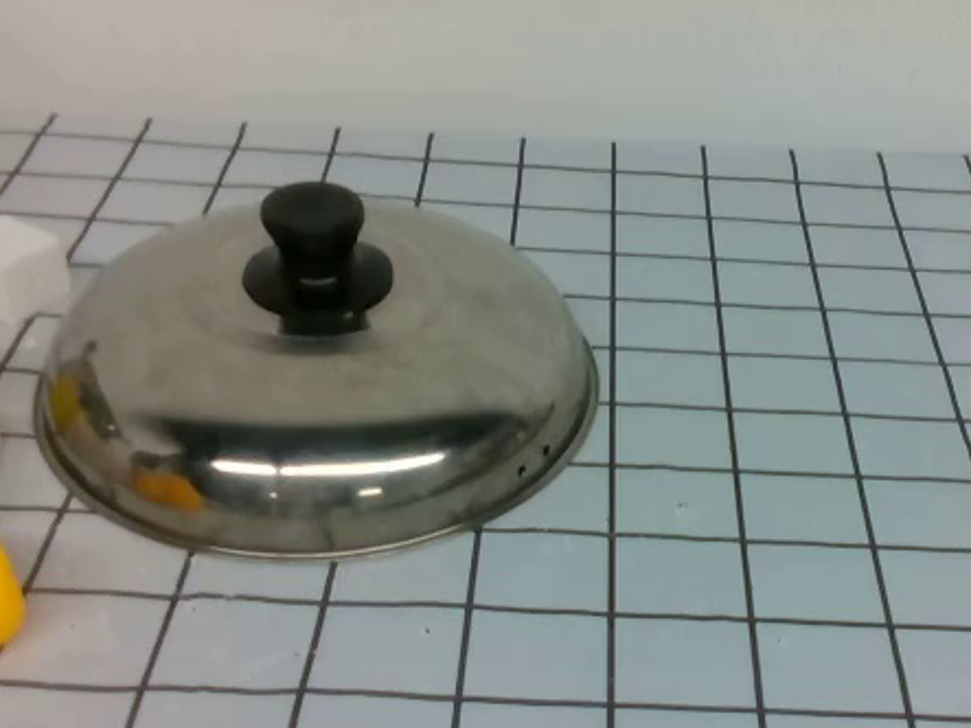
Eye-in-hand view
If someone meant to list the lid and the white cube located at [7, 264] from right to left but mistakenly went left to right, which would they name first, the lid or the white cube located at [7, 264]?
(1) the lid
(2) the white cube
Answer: (2) the white cube
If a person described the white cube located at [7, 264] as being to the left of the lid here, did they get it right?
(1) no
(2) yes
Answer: (2) yes
